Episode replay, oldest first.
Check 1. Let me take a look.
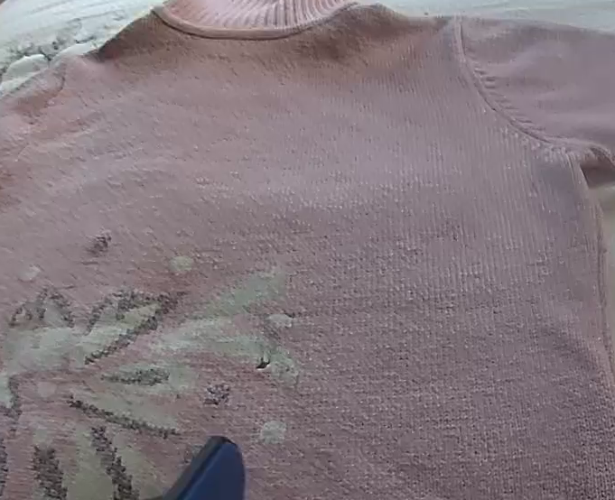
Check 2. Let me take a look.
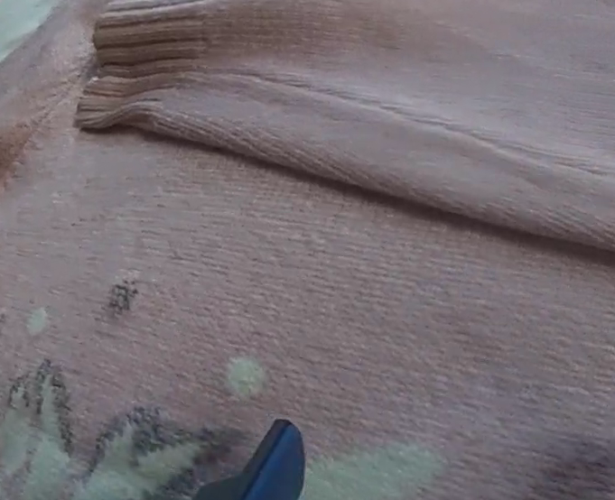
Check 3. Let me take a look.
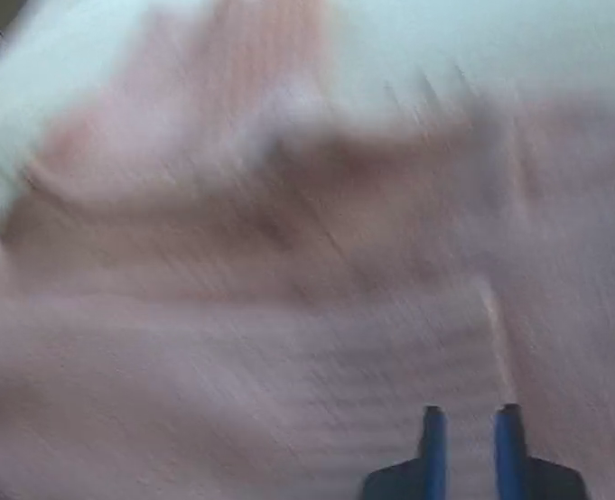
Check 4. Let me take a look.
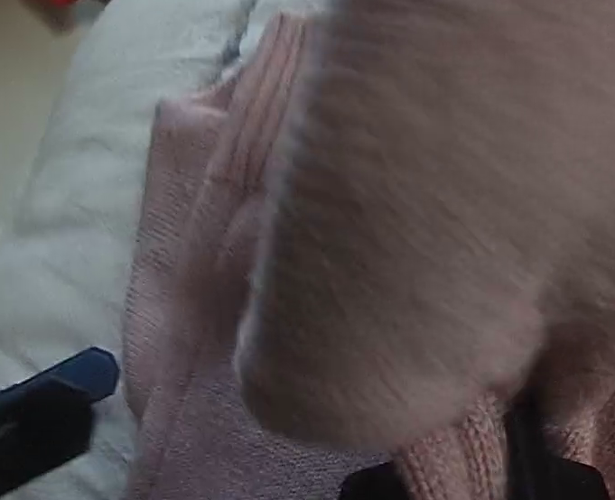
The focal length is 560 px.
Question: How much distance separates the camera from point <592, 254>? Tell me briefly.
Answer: The camera is separated from point <592, 254> by 8.2 cm.

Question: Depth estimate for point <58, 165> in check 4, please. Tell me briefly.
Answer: The scene depth at point <58, 165> in check 4 is 42.5 cm.

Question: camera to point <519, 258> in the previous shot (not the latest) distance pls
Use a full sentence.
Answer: Point <519, 258> in the previous shot (not the latest) appears at a camera distance of 16.2 cm.

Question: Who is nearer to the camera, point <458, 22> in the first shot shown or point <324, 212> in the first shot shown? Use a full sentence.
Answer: In the comparison between point <458, 22> in the first shot shown and point <324, 212> in the first shot shown, the closer to the camera is point <324, 212> in the first shot shown.

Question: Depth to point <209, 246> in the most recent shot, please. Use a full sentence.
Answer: From the lens, point <209, 246> in the most recent shot is about 18.9 cm away.

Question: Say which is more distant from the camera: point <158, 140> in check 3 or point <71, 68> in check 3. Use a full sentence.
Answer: Of point <158, 140> in check 3 and point <71, 68> in check 3, the camera is farther from point <71, 68> in check 3.

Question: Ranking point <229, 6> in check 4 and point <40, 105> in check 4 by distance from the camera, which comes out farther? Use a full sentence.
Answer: Between point <229, 6> in check 4 and point <40, 105> in check 4, the more distant from the lens is point <40, 105> in check 4.

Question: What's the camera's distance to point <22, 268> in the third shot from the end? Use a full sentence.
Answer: Point <22, 268> in the third shot from the end is at a depth of 22.5 cm.

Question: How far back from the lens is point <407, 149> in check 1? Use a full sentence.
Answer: The distance from the camera to point <407, 149> in check 1 is 33.6 cm.

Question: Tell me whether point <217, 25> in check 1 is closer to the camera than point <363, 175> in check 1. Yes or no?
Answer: No.

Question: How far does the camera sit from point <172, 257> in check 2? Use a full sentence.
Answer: As far as I can tell, point <172, 257> in check 2 is 18.7 cm from the camera.

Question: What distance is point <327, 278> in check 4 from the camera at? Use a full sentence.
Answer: In camera coordinates, point <327, 278> in check 4 has a depth of 8.9 cm.

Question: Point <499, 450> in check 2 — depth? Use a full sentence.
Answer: Measured from the camera, point <499, 450> in check 2 is 12.2 cm away.

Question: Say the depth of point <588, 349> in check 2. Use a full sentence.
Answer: Point <588, 349> in check 2 appears at a camera distance of 12.1 cm.

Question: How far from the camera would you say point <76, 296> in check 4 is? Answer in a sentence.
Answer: The distance between the camera and point <76, 296> in check 4 comes out to 30.1 cm.

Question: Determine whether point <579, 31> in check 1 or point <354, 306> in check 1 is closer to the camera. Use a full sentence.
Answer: Comparing point <579, 31> in check 1 with point <354, 306> in check 1, the nearer to the camera is point <354, 306> in check 1.

